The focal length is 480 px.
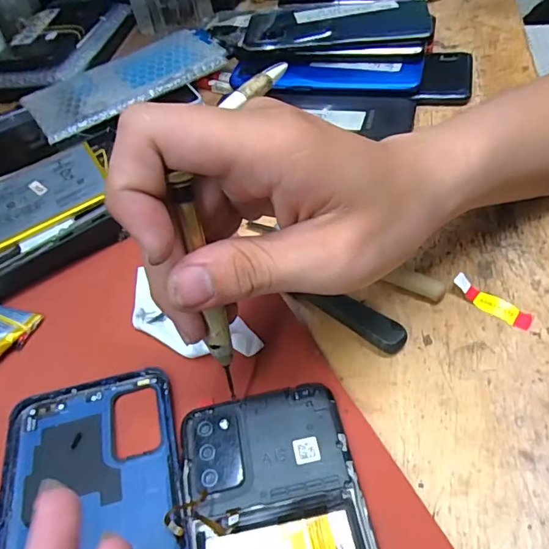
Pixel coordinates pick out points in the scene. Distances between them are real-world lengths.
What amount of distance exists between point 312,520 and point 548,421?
4.52 inches

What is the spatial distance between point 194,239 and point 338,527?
0.12 meters

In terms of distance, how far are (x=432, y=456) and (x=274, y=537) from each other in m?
0.08

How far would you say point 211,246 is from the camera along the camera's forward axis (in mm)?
172

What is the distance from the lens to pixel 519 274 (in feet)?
0.87

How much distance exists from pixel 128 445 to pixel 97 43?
1.415 feet

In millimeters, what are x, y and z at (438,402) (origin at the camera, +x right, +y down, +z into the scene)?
(77, 60, 224)

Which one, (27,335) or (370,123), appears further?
(370,123)

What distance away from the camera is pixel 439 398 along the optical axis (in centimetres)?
22.5

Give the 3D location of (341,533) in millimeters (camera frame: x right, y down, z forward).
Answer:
(25, 98, 181)

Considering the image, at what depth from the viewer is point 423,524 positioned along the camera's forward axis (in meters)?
0.19

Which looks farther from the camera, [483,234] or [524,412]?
[483,234]

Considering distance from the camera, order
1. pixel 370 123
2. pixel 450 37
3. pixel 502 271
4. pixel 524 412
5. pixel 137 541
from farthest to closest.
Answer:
1. pixel 450 37
2. pixel 370 123
3. pixel 502 271
4. pixel 524 412
5. pixel 137 541

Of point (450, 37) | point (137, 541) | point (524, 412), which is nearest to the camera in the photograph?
point (137, 541)

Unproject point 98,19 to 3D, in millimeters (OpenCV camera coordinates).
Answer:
(-193, -279, 521)

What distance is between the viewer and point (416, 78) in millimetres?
378

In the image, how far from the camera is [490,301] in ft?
0.84

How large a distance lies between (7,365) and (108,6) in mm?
447

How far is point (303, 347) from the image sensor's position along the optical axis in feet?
0.81

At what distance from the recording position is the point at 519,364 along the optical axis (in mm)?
231

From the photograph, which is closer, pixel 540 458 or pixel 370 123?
pixel 540 458

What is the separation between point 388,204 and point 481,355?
0.11 metres

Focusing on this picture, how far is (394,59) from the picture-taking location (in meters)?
0.39
